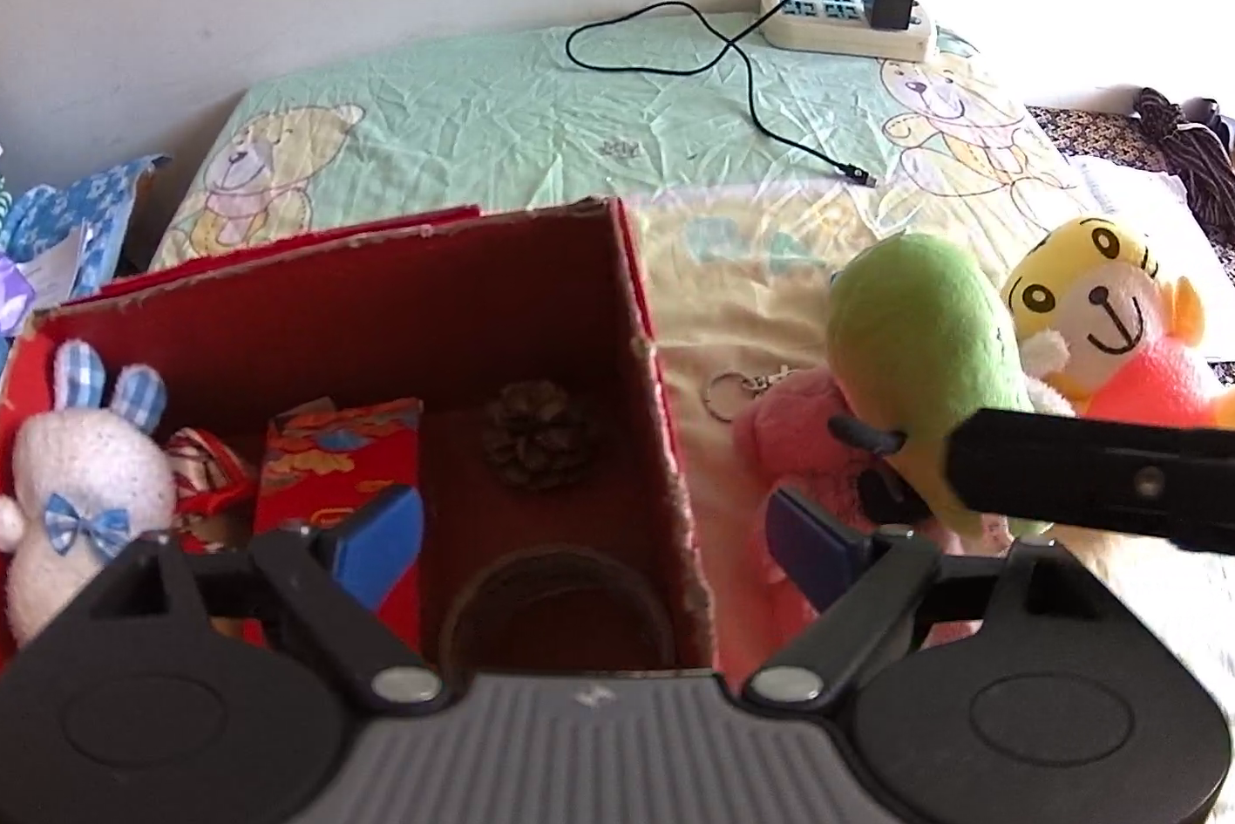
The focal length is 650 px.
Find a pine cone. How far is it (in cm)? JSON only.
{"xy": [541, 434], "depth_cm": 27.7}
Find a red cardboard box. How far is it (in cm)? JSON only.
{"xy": [650, 369], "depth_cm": 18.7}
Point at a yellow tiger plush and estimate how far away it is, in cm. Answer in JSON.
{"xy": [1121, 316], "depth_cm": 25.0}
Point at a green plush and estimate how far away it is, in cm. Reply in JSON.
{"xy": [925, 360], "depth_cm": 20.7}
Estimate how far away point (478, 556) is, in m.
0.272
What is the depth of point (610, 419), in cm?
30.3
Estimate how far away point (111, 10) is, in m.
0.468
